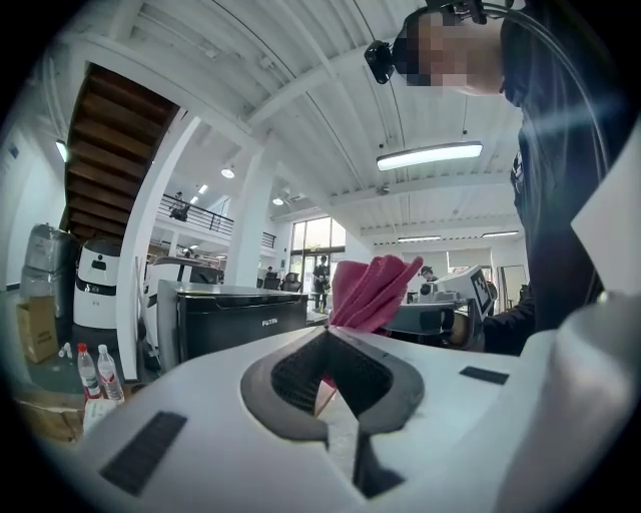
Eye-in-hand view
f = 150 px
What depth does the camera see the fridge at column 231, row 322 at?
A. 0.13 metres
B. 0.62 metres
C. 1.36 metres
D. 0.28 metres

D

Give the depth of the cloth at column 370, row 291 relative to the camera.
A. 0.08 metres
B. 0.13 metres

B

What depth does the camera see pixel column 226, row 185 at?
A. 4.02 metres
B. 5.96 metres

B

What's the length of the vector from the cloth at column 370, row 291 to the fridge at column 231, row 322?
A. 0.14 metres
B. 1.40 metres
C. 0.66 metres
D. 0.31 metres

D

What's the camera's distance to pixel column 377, row 168?
A. 0.41 metres
B. 1.99 metres
C. 0.91 metres

B

Pick the farther one: pixel column 401, row 187 or pixel column 371, row 306.
A. pixel column 371, row 306
B. pixel column 401, row 187

B

